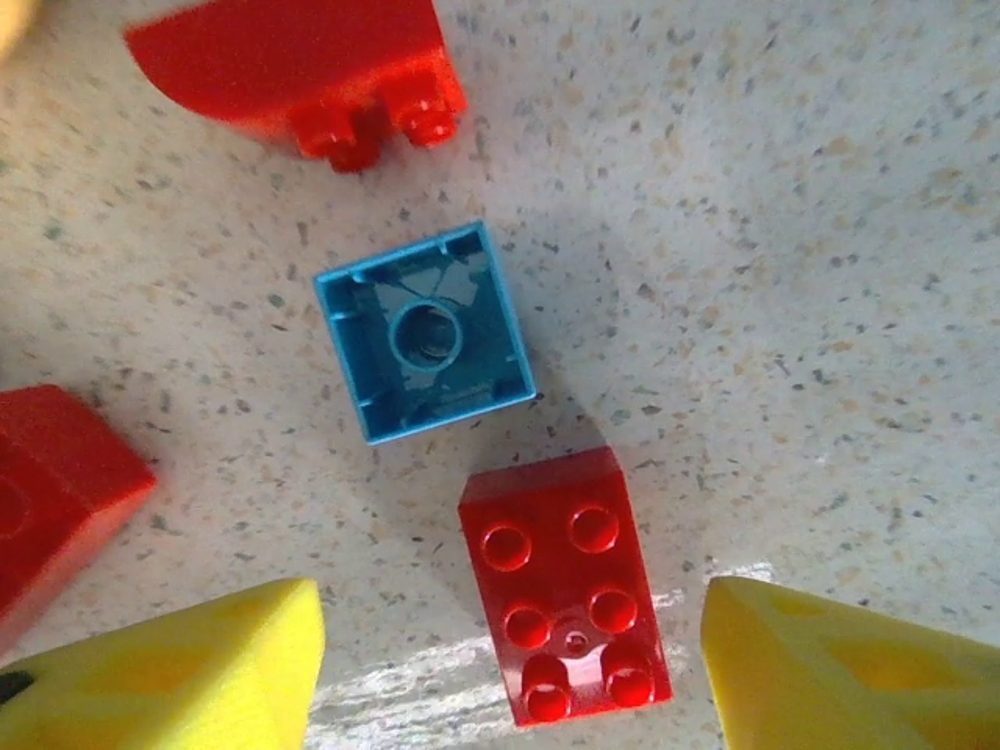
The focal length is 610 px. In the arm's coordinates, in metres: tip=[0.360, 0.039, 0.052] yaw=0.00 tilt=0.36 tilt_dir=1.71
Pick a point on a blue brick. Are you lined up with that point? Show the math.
Blue brick: at (422, 321)
Where the gripper would land: (515, 560)
Error right in the picture ≈ -0.017 m
Error up in the picture ≈ 0.044 m
Picture right, in the arm's axes = (cos(yaw), sin(yaw)) = (cos(0.00), sin(0.00)) = (1.000, 0.000)
Picture up, in the arm's axes = (-sin(yaw), cos(yaw)) = (0.000, 1.000)
Move = error right × picture right + error up × picture up = -0.017 × (1.000, 0.000) + 0.044 × (0.000, 1.000) = (-0.017, 0.044) m
Target = tip + move = (0.360, 0.039) + (-0.017, 0.044) = (0.343, 0.083) m
Distance to move = √((-0.017)² + 0.044²) = 0.047 m
Lined up (within 0.02 m)? 0.047 ≥ 0.02, so no
